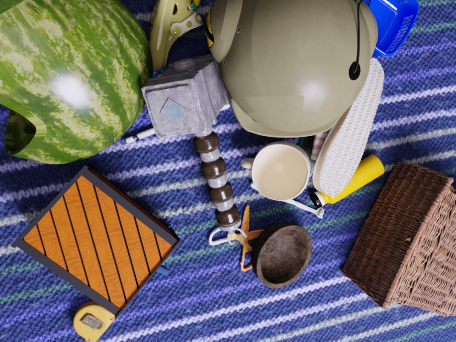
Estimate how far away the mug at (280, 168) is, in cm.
78.7
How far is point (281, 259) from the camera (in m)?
0.80
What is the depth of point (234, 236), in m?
0.83
